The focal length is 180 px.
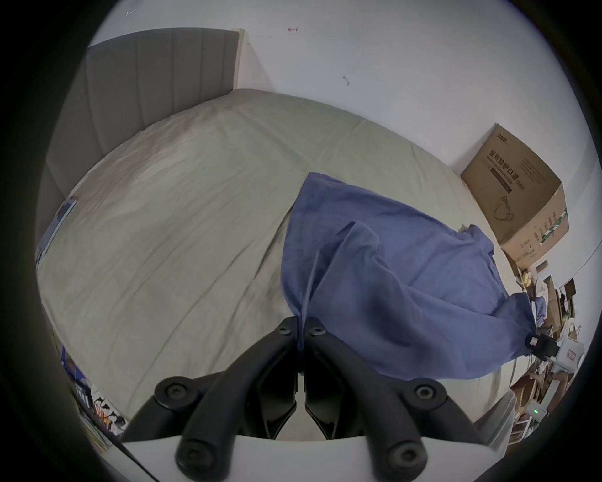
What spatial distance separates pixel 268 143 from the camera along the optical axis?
0.355 meters

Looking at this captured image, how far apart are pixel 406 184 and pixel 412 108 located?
26.76 inches

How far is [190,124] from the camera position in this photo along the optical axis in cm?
36.6

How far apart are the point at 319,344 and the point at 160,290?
18.3 centimetres

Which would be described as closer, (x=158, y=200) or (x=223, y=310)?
(x=223, y=310)

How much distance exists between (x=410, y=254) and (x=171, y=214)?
1.220 feet

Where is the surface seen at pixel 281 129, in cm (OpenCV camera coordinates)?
(-5.3, -29.9, 41.4)

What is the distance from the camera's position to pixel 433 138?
73.2cm

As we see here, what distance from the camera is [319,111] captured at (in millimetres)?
614

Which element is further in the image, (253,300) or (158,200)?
(158,200)

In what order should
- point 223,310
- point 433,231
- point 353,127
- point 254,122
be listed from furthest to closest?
point 353,127
point 254,122
point 433,231
point 223,310

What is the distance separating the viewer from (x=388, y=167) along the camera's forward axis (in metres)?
0.436

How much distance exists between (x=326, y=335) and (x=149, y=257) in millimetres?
220

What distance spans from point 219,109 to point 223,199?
473 millimetres

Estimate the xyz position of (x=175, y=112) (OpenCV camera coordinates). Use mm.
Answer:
(-460, -472, 426)

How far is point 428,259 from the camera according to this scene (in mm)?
260

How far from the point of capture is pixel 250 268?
0.638 feet

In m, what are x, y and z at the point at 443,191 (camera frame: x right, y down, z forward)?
(0.509, -0.181, 0.489)

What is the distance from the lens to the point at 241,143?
13.15 inches

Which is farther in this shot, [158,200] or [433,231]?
[433,231]

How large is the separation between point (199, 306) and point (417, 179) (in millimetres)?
610

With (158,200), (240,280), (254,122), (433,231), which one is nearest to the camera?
(240,280)

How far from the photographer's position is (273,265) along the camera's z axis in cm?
20.3
